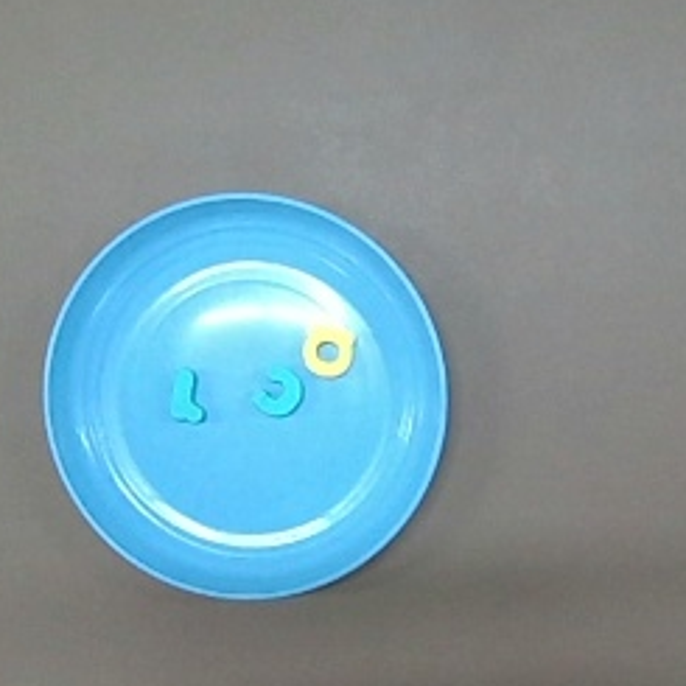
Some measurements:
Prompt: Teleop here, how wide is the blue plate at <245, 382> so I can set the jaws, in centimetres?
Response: 19.7 cm

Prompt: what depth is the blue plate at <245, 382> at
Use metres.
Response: 0.546 m

